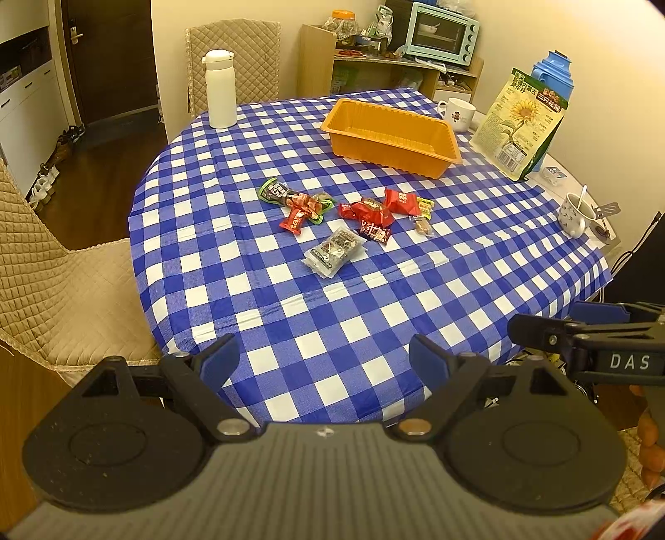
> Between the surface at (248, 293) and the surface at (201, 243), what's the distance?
Estimated: 0.113 m.
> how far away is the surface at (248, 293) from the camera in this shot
The depth is 0.371 m.
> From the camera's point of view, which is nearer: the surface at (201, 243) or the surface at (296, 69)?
Going with the surface at (201, 243).
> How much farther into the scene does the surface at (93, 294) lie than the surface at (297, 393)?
Around 0.396 m, I think.
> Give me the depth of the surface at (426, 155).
The depth is 0.522 m.
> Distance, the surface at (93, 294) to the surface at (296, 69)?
approx 1.431 m
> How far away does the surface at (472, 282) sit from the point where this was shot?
It's roughly 0.419 m from the lens.
